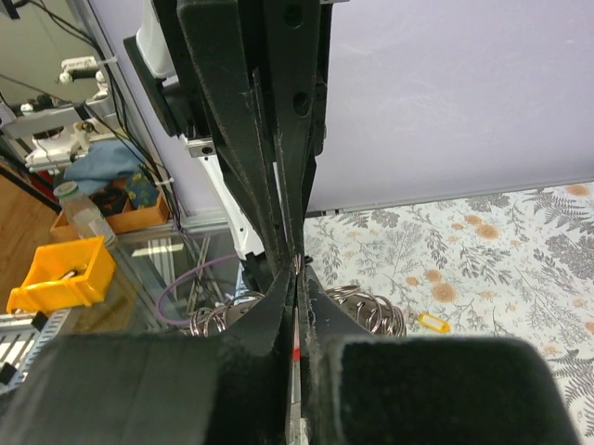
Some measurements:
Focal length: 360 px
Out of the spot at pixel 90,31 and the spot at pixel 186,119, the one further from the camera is the spot at pixel 90,31.
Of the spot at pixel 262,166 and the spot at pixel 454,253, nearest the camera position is the spot at pixel 262,166.
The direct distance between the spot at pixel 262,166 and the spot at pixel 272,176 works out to 0.7 centimeters.
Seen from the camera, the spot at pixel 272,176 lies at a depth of 16.0 centimeters.
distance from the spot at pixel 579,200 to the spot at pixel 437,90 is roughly 36.7 centimeters
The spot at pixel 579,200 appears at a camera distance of 72.7 centimeters.
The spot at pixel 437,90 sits 70.6 centimeters from the camera.
